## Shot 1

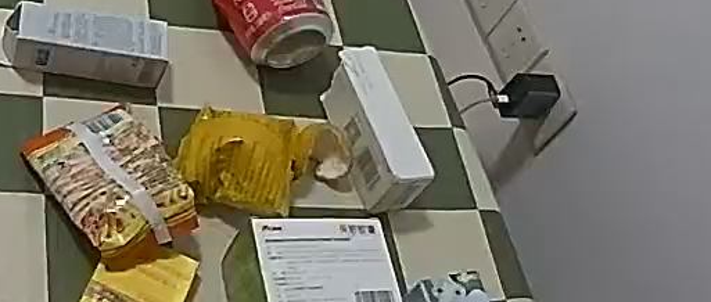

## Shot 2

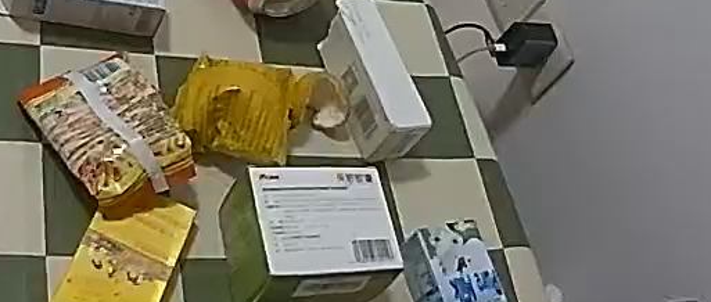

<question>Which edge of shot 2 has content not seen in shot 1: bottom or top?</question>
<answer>bottom</answer>
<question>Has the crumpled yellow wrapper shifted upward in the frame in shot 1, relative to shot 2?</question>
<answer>no</answer>
